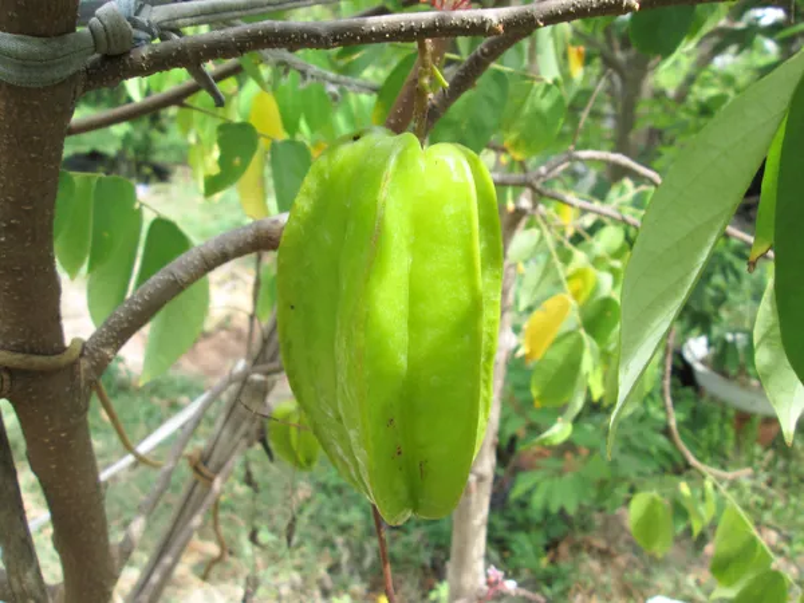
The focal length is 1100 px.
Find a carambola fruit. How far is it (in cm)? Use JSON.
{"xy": [393, 315], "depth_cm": 28.4}
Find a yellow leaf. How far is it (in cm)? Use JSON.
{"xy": [257, 164], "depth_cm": 49.5}
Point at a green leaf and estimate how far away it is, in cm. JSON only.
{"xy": [177, 310], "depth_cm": 40.8}
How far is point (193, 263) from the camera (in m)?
0.34
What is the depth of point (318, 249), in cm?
29.7
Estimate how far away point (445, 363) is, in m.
0.29
